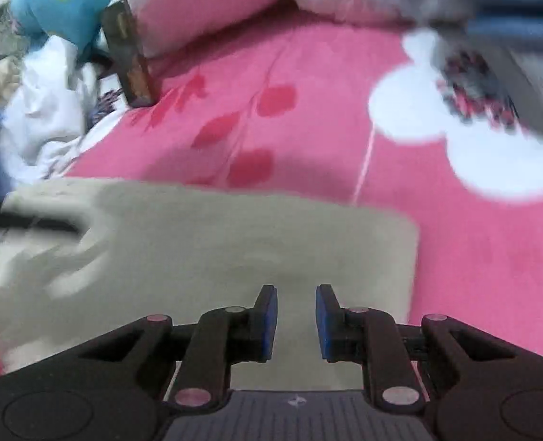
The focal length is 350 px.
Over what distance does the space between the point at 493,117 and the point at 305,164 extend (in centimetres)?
15.0

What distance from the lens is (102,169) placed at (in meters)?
0.39

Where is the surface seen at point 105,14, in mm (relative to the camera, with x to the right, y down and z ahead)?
(-247, -292, 409)

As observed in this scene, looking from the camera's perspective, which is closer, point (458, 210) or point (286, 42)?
point (458, 210)

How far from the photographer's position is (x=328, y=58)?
335mm

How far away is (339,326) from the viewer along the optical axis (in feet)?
0.31

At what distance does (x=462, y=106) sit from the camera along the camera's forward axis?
0.774 ft

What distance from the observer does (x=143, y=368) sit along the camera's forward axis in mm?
66

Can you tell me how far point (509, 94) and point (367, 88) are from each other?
0.12m

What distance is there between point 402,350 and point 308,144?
22.5 cm

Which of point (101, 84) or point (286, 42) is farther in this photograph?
point (101, 84)

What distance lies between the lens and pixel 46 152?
0.44 meters

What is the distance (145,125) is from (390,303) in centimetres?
36.3

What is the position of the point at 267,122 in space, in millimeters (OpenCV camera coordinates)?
(-4, -89, 316)

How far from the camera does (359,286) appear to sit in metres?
0.17

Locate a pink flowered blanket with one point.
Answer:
(515,273)

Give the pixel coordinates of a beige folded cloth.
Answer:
(214,254)

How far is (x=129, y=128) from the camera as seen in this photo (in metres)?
0.43

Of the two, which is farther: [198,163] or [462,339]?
[198,163]
